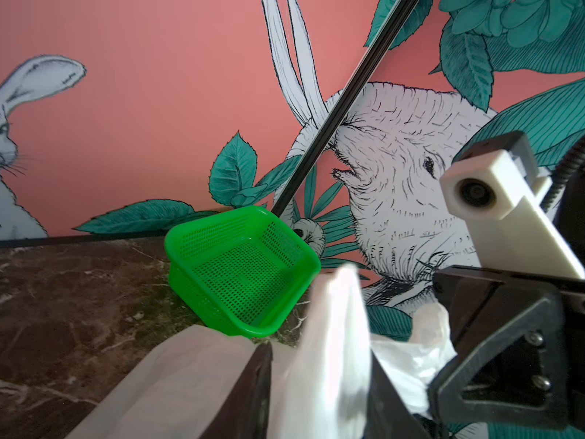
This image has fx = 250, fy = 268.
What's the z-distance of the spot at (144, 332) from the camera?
~42 centimetres

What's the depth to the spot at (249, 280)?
~64 centimetres

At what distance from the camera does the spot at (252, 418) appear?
~6 centimetres

